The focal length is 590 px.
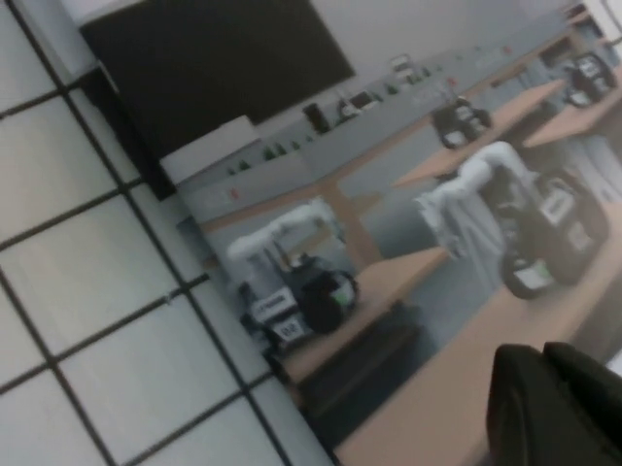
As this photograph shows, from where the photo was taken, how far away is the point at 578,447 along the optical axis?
3.05 inches

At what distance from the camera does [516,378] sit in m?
0.099

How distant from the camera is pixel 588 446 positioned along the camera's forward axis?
0.078 m
